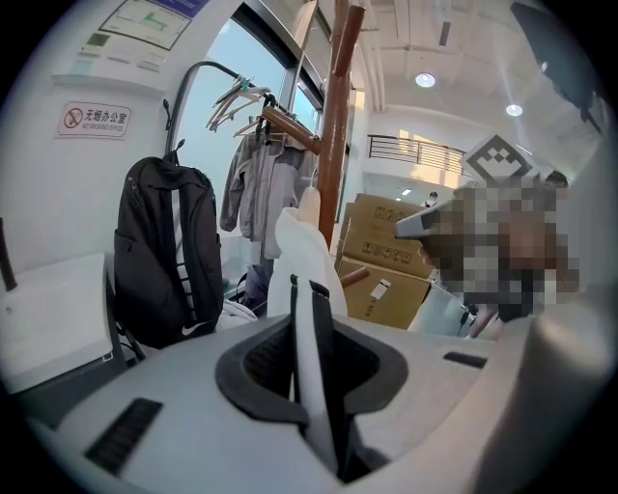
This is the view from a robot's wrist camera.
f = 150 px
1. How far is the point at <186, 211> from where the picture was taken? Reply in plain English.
The point at <186, 211> sits about 0.334 meters away.
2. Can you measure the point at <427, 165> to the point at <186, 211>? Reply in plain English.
That's roughly 5.624 meters.
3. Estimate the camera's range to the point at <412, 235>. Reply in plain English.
About 0.169 meters.
